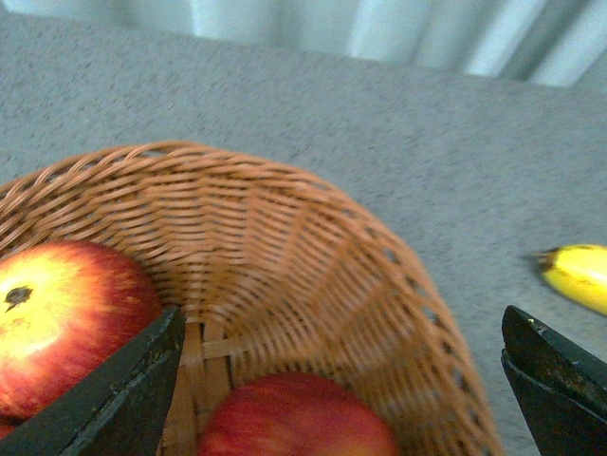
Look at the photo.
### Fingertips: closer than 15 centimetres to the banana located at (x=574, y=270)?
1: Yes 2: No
2

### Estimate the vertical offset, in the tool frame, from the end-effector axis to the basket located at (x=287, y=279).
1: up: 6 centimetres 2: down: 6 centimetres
2

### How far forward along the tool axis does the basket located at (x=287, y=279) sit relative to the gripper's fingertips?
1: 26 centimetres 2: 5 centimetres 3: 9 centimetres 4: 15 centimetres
3

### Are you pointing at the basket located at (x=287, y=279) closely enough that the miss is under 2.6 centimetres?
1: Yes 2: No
2

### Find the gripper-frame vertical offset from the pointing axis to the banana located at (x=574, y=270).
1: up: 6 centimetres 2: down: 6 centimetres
2

